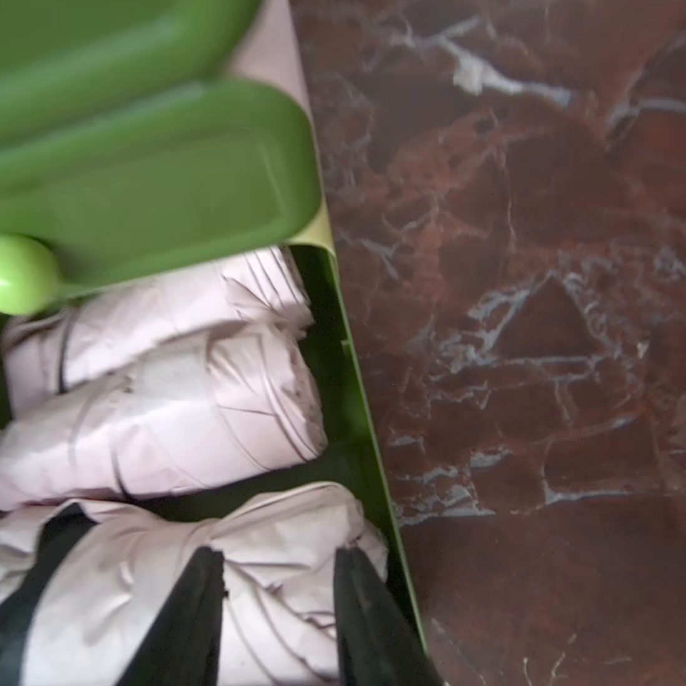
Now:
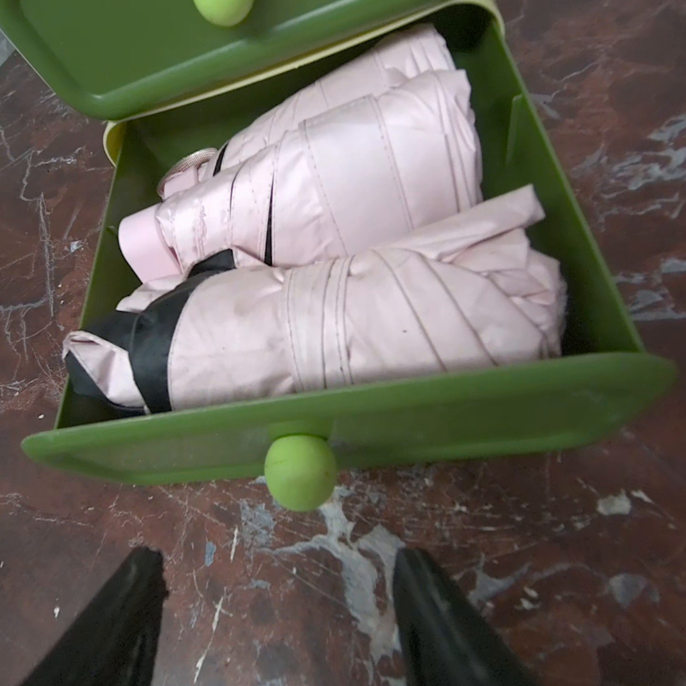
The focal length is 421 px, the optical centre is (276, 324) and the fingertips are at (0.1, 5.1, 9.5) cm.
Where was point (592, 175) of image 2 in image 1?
[423, 352]
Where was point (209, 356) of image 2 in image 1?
out of view
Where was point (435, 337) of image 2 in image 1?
[269, 666]
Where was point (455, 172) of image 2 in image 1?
[290, 437]
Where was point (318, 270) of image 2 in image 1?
[164, 574]
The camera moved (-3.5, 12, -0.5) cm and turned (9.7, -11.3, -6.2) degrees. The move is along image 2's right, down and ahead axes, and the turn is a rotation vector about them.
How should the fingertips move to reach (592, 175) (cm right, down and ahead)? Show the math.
In image 1: (423, 352)
Lens distortion: small
Corrected for the turn = (423, 352) rotated by (-9.7, 11.3, 6.2) degrees = (522, 455)
Parallax in y = 455 - 175 = 280 px
Pixels from centre = 455 - 324 = 131 px
Depth = (focal length × move down - pixels from centre × move ahead) / parallax = (421 × 12 - 131 × (-0.5)) / 280 = (5052 - (-65.5)) / 280 = 5117.5 / 280 = 18.3 cm
Right of the camera ≈ 13.8 cm
Down from the camera ≈ -6.1 cm
Offset = (right, down, depth) - fingertips = (13.8, -6.1, 18.3) - (0.1, 5.1, 9.5) = (13.7, -11.2, 8.8) cm
Between the fingers? no
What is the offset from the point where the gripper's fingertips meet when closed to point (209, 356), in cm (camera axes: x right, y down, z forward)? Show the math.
In image 1: out of view, so can't triangulate
Depth by eye ≈ 13.8 cm
Right of the camera = (x - centre x) × depth / focal length = (209 - 276) × 13.8 / 421 = -2.2 cm
Down from the camera = (y - centre y) × depth / focal length = (356 - 324) × 13.8 / 421 = 1.0 cm
Offset = (right, down, depth) - fingertips = (-2.2, 1.0, 13.8) - (0.1, 5.1, 9.5) = (-2.3, -4.1, 4.3) cm
Between the fingers? no
